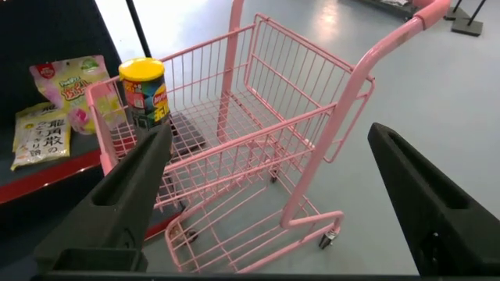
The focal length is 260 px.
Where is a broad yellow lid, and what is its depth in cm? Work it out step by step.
Position in the image: (141, 69)
Edges: (119, 69), (164, 69)
Span in the image = 164 - 119 = 45 px
Real span ≈ 6.8 cm
Distance from the camera = focal length × real span / span in the image = 260 × 6.8 / 45 = 39.3 cm
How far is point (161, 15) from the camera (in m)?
2.61
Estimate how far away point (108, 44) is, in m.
0.83
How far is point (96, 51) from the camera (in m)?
0.82
